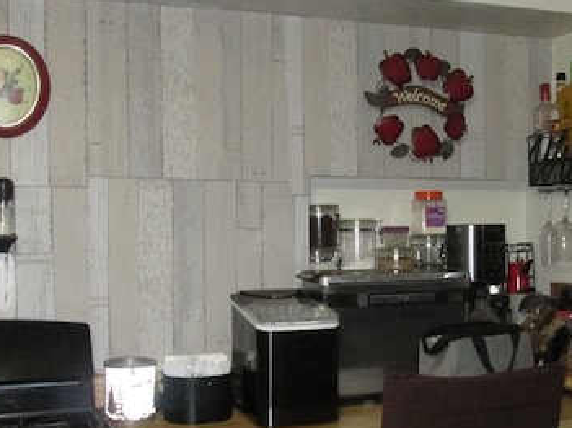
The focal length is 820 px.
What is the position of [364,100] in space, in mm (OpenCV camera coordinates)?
(244, -353, 2560)

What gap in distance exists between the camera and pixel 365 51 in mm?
2566

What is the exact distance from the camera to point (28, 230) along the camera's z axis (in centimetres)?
227

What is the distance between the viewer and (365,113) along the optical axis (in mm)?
2564

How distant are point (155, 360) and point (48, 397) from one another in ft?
1.04

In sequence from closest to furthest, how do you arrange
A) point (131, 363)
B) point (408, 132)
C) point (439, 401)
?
1. point (439, 401)
2. point (131, 363)
3. point (408, 132)

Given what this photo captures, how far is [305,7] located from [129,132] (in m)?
0.62

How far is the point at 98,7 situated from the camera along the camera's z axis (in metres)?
2.34

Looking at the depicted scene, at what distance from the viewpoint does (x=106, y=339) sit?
7.62ft

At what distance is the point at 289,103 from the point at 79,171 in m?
0.64

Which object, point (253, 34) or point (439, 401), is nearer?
point (439, 401)

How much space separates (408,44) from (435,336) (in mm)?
966

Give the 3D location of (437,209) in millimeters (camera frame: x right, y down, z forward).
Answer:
(485, -15, 2604)

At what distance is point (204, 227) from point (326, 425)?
704 millimetres

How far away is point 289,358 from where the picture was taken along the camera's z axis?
2.02m

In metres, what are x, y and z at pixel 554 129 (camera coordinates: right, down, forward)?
(0.87, -0.27, 2.61)

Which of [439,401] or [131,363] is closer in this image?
[439,401]

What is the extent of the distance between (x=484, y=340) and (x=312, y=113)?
87cm

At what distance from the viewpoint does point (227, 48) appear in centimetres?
244

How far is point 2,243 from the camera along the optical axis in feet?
7.11

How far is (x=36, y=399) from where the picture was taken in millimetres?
2142

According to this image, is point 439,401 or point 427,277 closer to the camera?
point 439,401

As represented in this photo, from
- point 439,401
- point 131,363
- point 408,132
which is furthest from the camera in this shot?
point 408,132
